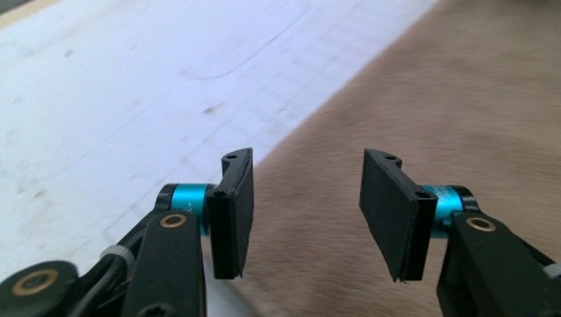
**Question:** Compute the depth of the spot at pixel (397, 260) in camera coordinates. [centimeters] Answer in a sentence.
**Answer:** In camera coordinates, the spot at pixel (397, 260) has a depth of 7.7 cm.

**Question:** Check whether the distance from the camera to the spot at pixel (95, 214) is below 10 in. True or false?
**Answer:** True.

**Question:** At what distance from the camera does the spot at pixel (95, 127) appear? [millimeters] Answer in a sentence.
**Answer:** The distance from the camera to the spot at pixel (95, 127) is 200 mm.

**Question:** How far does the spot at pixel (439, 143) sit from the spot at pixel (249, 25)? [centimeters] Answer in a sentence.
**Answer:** The 3D distance between the spot at pixel (249, 25) and the spot at pixel (439, 143) comes to 18.7 cm.

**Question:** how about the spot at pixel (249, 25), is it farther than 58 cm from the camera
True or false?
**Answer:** False.

